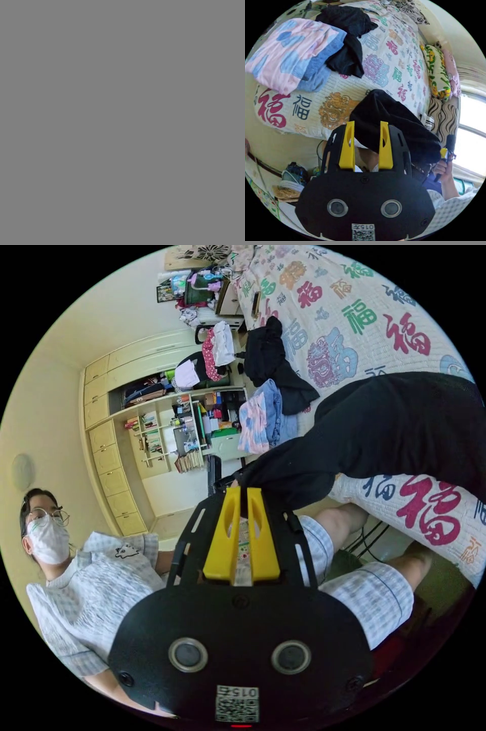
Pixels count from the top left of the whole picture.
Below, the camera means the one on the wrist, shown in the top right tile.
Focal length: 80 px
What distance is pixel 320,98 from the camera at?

Depth: 26.0cm.

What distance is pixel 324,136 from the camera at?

Depth: 31.0cm.

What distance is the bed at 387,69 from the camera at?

Depth: 38.3cm.

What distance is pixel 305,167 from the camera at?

Depth: 66.3cm.

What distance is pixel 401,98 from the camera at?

Depth: 49.3cm.

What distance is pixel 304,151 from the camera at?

Depth: 64.1cm.

